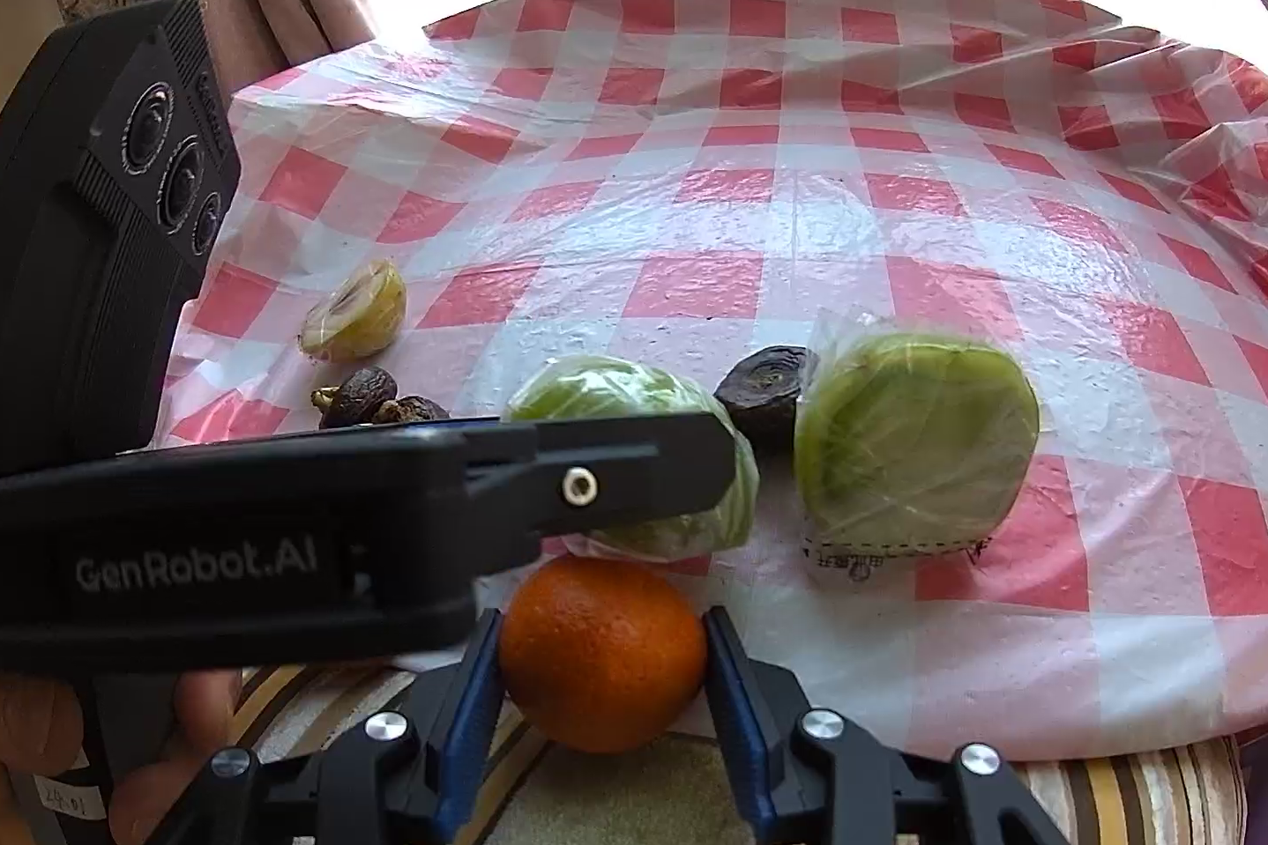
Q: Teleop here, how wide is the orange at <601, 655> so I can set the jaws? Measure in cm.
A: 4.0 cm wide.
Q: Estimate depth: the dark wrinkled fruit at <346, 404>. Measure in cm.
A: It's roughly 18.6 cm from the lens.
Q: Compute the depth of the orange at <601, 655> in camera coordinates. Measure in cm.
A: About 9.5 cm from the camera.
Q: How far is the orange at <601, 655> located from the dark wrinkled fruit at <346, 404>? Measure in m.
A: Roughly 0.147 m.
